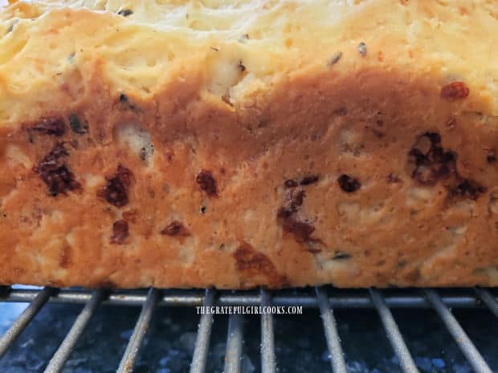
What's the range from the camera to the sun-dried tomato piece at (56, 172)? The camera sees the sun-dried tomato piece at (56, 172) at a depth of 9.6 inches.
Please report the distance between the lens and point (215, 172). From the lens, point (215, 172) is about 9.5 inches away.
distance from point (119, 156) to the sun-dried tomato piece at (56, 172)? Measured in 3D, the distance from point (119, 156) to the sun-dried tomato piece at (56, 172) is 0.8 inches.
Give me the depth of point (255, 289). In camera coordinates, point (255, 289) has a depth of 10.1 inches.
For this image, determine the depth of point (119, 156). The z-distance from the camera to point (119, 156) is 9.5 inches.
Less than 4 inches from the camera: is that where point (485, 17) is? No
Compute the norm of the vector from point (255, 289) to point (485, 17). The real-world distance between point (255, 289) and point (485, 17) is approximately 4.3 inches.
